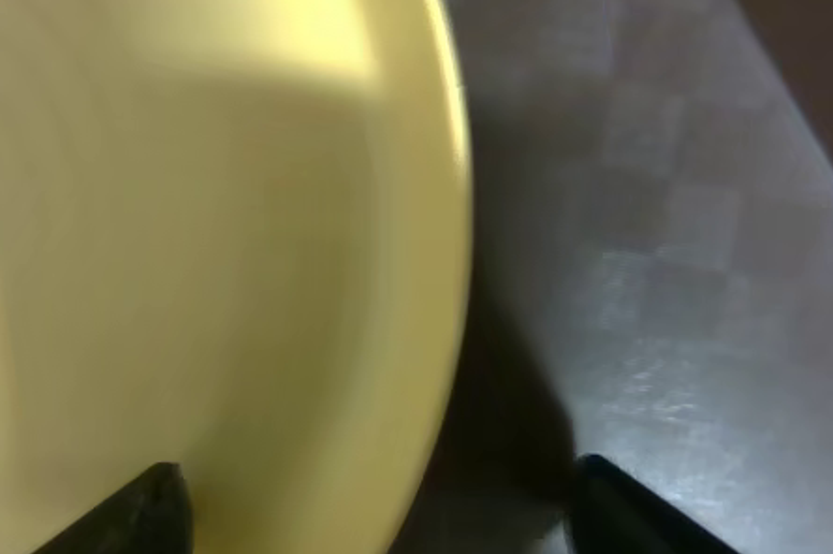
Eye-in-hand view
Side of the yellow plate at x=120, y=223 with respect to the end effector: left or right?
left

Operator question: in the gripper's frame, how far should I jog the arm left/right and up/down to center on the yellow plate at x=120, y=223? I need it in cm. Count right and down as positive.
(-3.8, -3.8)

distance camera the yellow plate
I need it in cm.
9.5

